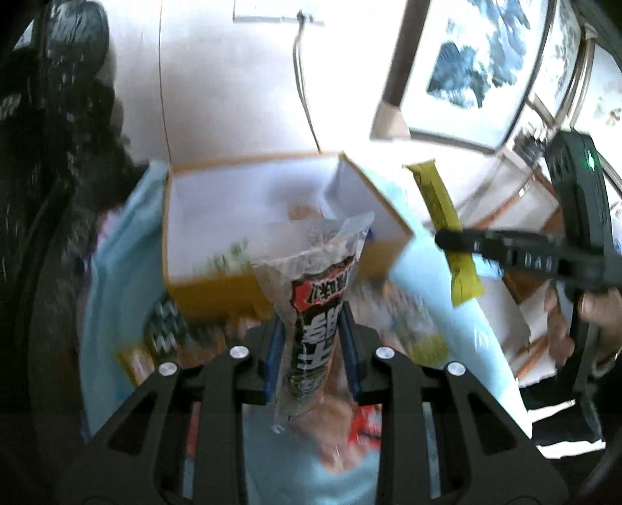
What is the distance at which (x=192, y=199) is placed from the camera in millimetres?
392

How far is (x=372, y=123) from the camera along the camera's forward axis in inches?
20.60

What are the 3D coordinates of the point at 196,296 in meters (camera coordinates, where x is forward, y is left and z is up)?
(0.237, 0.124, -0.053)

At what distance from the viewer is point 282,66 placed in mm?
354

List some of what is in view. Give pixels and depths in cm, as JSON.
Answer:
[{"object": "black label", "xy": [319, 310], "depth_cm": 9.4}, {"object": "open yellow box", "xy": [218, 295], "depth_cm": 25.0}]

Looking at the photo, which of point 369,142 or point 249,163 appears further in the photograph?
point 369,142

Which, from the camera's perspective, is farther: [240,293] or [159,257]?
[159,257]

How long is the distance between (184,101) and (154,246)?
0.905ft

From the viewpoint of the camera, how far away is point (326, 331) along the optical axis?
0.339 feet

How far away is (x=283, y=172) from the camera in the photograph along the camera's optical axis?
424 mm

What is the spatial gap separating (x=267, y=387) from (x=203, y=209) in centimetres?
41.7

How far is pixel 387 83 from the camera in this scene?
434mm

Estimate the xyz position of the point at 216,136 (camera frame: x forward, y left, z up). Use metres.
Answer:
(0.424, 0.191, 0.228)

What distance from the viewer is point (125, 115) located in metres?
0.298

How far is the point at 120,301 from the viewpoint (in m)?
0.293

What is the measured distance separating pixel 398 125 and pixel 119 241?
63.3 centimetres

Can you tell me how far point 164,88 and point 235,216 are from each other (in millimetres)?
294

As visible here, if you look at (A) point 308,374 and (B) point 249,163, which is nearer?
(A) point 308,374
